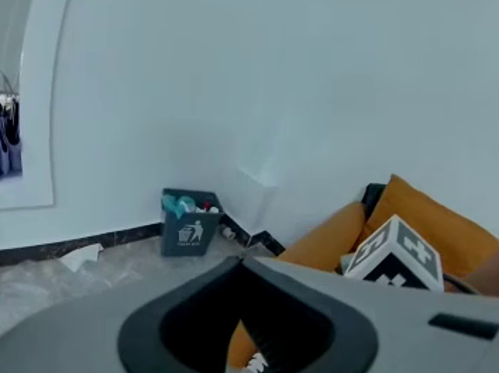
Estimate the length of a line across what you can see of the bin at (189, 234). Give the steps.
Physical size: about 25.1 cm
Edge pixels: (163, 221), (217, 224)
Apparent size = sqrt((217 - 163)^2 + (224 - 221)^2) = 54 px
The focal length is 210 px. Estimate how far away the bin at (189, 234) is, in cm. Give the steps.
Distance = focal length * physical size / apparent size = 210 * 25.1 / 54 = 97.6 cm
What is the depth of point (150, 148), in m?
0.861
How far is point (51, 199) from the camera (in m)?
0.621
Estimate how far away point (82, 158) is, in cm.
66.8
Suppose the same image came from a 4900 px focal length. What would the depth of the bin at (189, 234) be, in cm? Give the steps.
Distance = focal length * physical size / apparent size = 4900 * 25.1 / 54 = 2277.6 cm
